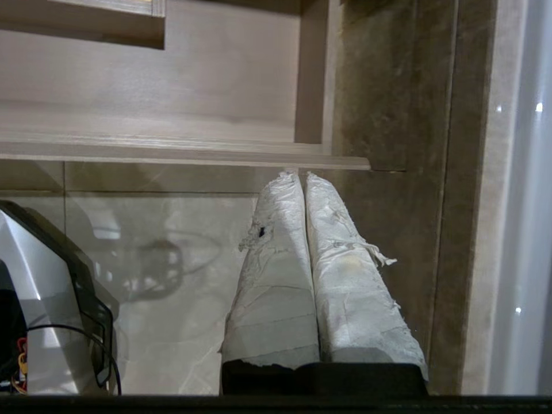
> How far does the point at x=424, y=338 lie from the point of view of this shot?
57.4 cm
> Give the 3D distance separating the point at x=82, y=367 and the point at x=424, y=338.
59.8 cm
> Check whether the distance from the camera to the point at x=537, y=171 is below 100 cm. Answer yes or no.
Yes
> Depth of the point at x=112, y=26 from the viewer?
53.4 cm
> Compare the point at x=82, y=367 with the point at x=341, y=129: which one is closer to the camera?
The point at x=82, y=367
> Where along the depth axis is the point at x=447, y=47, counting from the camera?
52.0 cm
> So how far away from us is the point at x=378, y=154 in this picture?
67.5 cm
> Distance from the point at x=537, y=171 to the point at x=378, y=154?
25.6 cm
